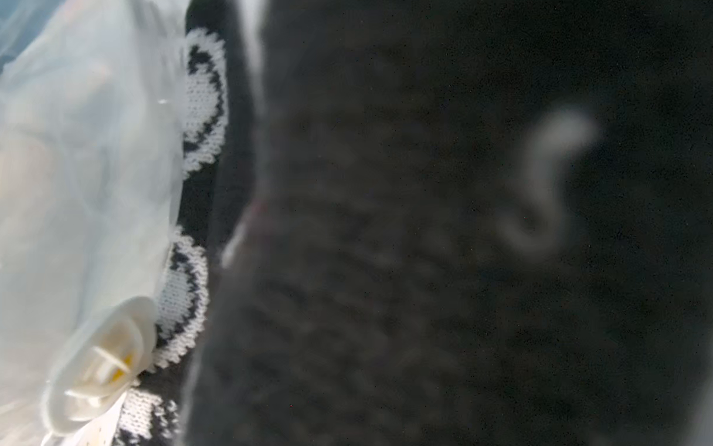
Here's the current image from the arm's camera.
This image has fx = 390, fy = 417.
Q1. Compare the depth of the spot at x=64, y=39 and the spot at x=132, y=9. Which is farther?
A1. spot at x=64, y=39

Q2. Compare the depth of the spot at x=95, y=43 and the spot at x=175, y=0. Which is farther?
A2. spot at x=95, y=43

Q3. So how far is the spot at x=0, y=68 from the spot at x=64, y=39, in cm?
A3. 29.8

Q4. What distance is the spot at x=0, y=68 from the camera at, in cm?
A4. 65.0

